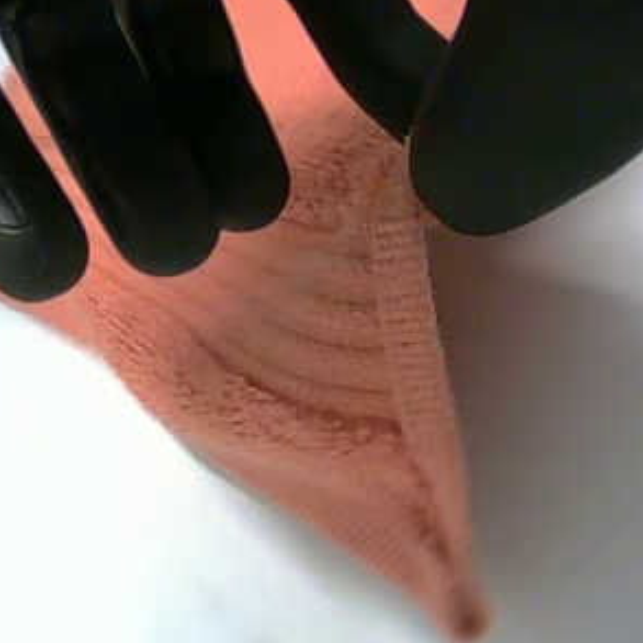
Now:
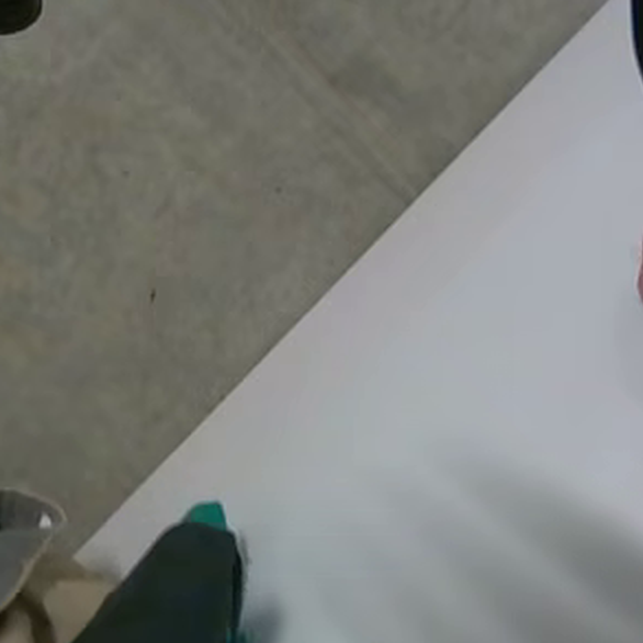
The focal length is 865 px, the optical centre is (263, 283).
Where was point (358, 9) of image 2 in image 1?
out of view
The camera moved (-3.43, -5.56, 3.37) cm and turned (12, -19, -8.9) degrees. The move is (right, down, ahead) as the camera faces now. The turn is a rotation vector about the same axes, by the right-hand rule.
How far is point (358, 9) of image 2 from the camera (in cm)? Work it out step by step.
In image 1: out of view, so can't triangulate
Depth by eye ~ 68.6 cm
